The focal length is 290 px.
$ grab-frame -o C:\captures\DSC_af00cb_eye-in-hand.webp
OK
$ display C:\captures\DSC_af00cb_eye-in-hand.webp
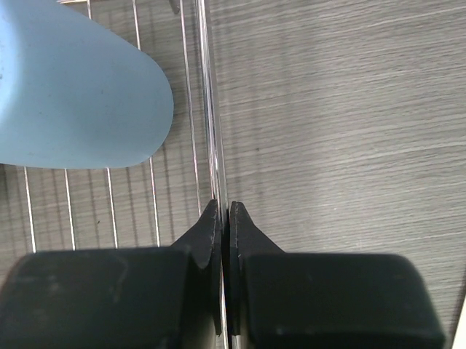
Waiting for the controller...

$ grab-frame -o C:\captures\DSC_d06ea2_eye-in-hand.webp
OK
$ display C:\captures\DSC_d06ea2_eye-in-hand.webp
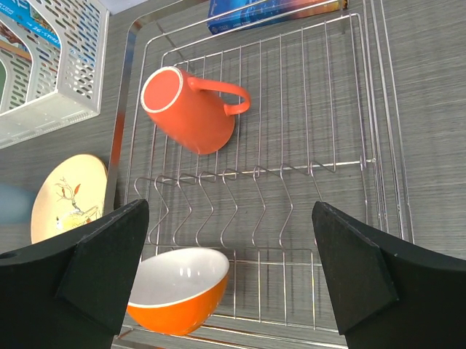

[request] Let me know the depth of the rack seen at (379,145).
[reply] 32.3 centimeters
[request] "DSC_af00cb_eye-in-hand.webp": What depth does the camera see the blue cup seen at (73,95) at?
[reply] 10.2 centimeters
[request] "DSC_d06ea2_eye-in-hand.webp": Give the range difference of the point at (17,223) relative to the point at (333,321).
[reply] 22.4 centimeters
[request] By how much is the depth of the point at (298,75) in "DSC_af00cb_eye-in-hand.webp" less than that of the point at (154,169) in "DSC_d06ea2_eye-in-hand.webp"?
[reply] 25.5 centimeters
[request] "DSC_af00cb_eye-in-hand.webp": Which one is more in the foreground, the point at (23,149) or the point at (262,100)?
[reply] the point at (23,149)
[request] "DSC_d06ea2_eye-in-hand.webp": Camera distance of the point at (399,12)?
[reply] 35.2 centimeters
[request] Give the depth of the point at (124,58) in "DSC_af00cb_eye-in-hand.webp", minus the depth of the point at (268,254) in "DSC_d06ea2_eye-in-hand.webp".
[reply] -21.2 centimeters
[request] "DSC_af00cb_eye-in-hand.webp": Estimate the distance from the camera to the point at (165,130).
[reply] 19.1 centimeters
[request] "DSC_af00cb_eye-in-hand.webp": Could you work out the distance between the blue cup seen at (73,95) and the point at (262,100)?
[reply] 13.0 centimeters
